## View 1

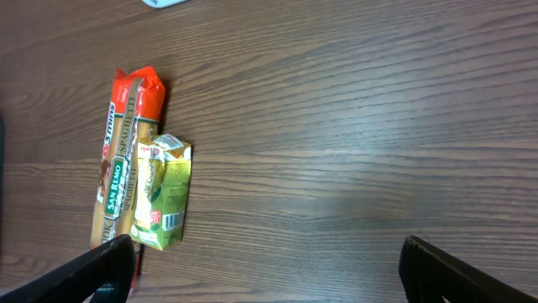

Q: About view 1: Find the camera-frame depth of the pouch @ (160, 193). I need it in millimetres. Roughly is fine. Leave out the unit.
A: 329
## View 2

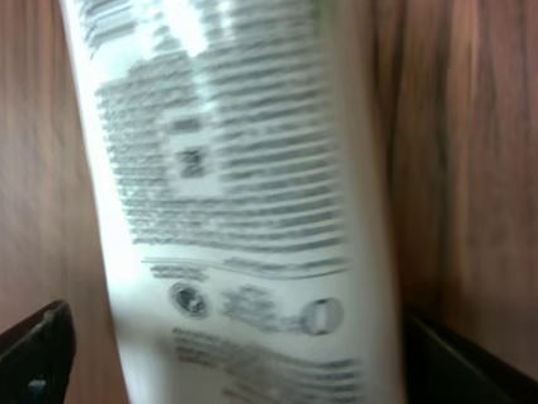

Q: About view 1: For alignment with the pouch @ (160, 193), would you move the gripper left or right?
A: left
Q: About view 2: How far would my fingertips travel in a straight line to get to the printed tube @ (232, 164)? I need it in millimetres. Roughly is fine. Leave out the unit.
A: 41
